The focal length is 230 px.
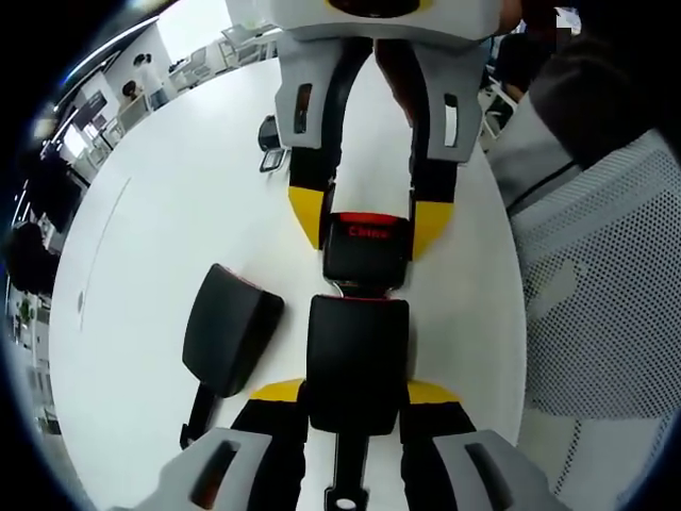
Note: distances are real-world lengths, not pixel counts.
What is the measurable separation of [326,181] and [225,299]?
91 millimetres

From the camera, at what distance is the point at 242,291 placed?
121 mm

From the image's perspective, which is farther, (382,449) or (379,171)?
(379,171)

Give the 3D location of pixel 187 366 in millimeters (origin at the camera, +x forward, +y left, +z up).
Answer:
(114, 110, -64)

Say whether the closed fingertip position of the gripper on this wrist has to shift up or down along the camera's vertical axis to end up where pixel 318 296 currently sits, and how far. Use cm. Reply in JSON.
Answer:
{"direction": "up", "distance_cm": 4.6}

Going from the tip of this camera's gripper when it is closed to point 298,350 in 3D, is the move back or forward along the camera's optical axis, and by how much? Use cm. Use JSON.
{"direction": "forward", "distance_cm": 2.2}

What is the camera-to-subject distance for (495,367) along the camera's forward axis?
0.411 ft

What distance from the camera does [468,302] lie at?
14.2 centimetres

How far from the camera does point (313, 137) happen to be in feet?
0.338

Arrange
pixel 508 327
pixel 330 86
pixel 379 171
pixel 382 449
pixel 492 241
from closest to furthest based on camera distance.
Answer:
pixel 330 86 < pixel 382 449 < pixel 508 327 < pixel 492 241 < pixel 379 171

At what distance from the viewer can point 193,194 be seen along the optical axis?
19.0 centimetres

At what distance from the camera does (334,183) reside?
0.441 ft

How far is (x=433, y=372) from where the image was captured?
0.129 m

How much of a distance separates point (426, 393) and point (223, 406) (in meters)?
0.139

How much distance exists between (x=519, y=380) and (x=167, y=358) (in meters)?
0.285

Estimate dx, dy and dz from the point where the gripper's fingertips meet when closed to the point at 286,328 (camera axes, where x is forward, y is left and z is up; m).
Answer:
(0.027, 0.045, 0.021)

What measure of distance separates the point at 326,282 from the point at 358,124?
0.591 feet

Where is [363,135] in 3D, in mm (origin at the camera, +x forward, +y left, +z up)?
(200, -14, 140)

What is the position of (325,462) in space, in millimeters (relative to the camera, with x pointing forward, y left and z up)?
(110, 16, -127)

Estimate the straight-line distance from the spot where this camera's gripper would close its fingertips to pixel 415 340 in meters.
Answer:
0.047

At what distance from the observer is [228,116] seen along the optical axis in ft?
0.794

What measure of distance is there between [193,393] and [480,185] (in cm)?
30.7

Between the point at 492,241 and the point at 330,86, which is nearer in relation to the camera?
the point at 330,86

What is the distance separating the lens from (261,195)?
0.180 metres

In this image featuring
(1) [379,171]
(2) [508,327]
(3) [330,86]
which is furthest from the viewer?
(1) [379,171]

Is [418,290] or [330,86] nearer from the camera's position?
[330,86]

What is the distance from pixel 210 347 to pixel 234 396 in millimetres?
45
